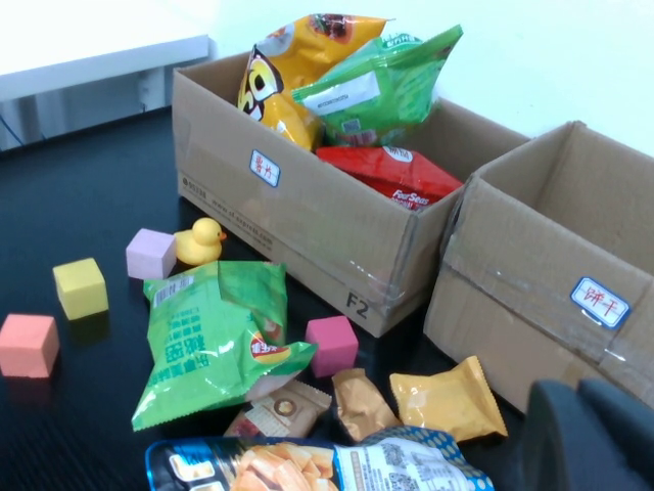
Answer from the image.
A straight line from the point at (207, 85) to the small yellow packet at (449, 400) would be 410 mm long.
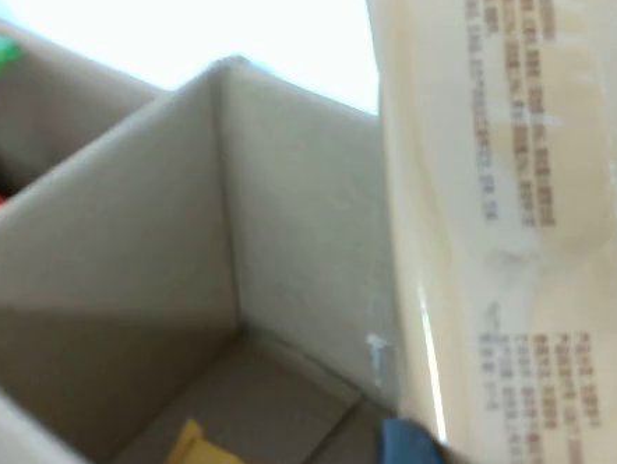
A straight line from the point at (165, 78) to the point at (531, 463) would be 355 mm long.
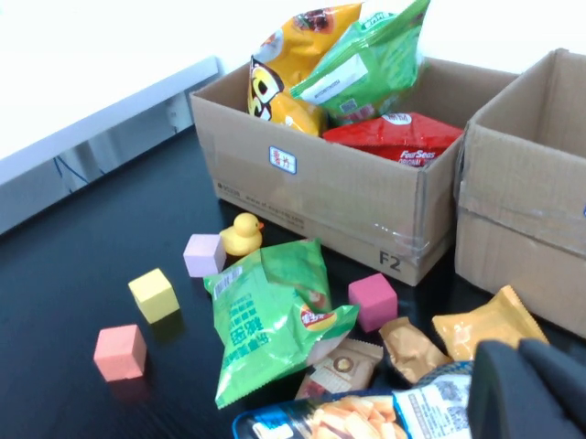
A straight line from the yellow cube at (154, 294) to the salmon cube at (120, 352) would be 75 mm long.
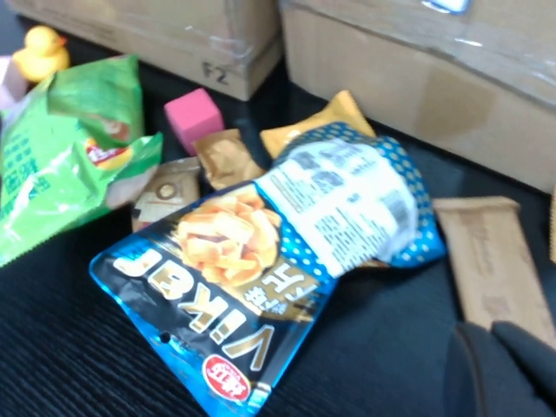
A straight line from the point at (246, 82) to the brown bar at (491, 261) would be 258 mm long.
